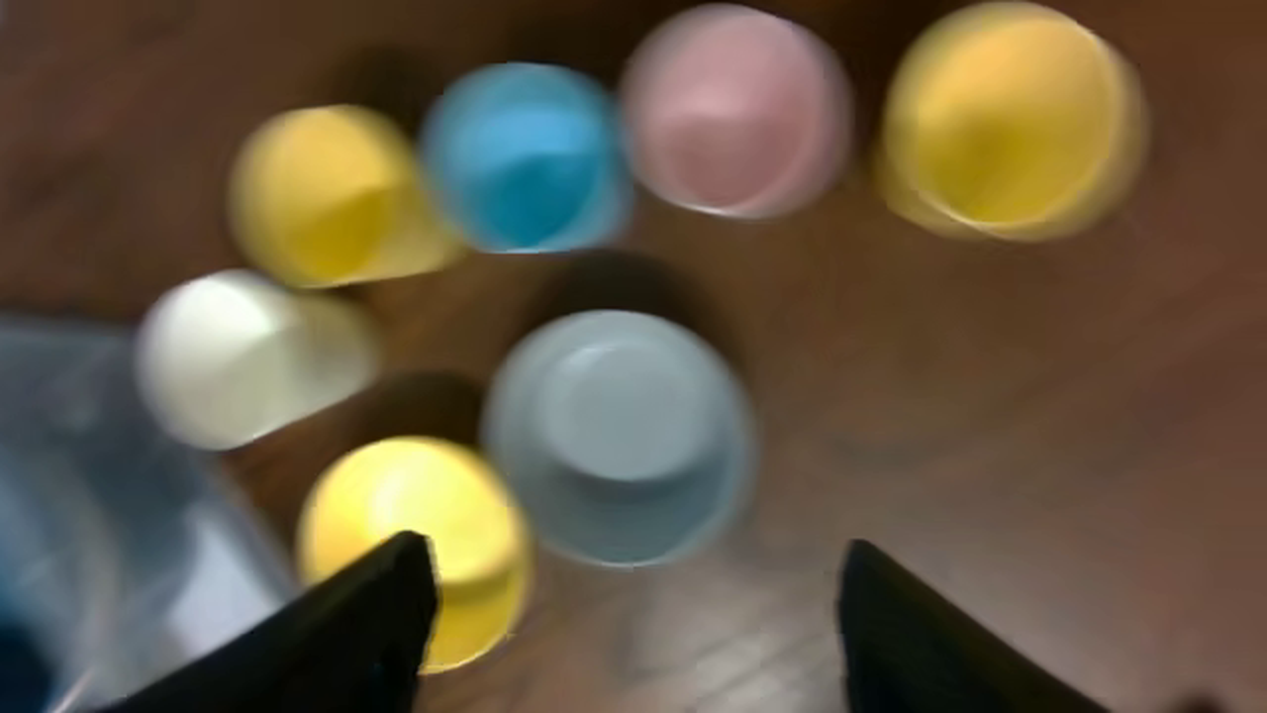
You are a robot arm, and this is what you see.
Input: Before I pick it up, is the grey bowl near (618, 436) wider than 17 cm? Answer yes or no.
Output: No.
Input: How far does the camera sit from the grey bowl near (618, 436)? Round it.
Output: 0.34 m.
